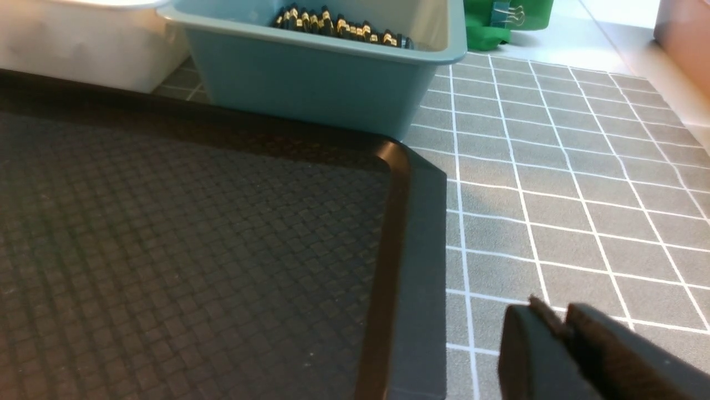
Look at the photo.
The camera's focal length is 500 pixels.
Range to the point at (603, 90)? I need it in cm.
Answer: approximately 57.0cm
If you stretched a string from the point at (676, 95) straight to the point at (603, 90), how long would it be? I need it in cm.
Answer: approximately 8.8cm
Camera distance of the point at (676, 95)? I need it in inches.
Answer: approximately 22.8in
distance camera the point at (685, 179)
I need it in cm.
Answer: approximately 43.7cm
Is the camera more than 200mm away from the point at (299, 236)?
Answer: yes
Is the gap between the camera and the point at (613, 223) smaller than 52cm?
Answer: yes
